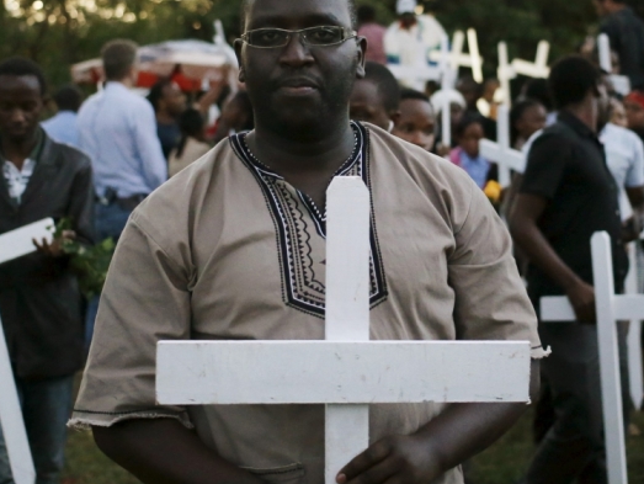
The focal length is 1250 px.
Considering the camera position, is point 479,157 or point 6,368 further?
point 479,157

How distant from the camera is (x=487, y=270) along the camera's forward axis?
2.31m

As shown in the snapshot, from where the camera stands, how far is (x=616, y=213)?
17.6 feet

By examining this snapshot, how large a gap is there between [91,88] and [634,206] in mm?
22754

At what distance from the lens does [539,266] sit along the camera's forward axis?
17.4 ft

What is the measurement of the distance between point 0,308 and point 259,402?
2.93 meters

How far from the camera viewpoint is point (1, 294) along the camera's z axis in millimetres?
4758

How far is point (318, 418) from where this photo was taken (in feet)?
7.15

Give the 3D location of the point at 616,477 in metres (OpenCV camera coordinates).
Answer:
(1.16, 0.93, 4.95)

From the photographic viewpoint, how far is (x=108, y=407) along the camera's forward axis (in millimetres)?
2184

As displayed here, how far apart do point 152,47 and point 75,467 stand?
14239 mm

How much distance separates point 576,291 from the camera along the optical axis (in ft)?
16.7

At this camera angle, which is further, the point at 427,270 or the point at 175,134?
the point at 175,134

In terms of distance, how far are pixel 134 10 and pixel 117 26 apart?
519 millimetres

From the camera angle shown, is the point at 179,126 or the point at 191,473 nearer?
the point at 191,473

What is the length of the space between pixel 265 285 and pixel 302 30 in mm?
461

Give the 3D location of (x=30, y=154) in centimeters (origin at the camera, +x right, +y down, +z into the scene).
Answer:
(-112, -34, 482)

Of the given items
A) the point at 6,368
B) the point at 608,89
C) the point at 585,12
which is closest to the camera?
the point at 6,368

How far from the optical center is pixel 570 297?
5118 millimetres

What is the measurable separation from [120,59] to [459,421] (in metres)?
6.84

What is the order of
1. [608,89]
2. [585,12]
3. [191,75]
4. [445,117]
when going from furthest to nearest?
[585,12] → [191,75] → [445,117] → [608,89]

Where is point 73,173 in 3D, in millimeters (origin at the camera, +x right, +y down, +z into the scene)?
(-969, -269, 4885)

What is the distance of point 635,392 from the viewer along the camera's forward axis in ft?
24.2
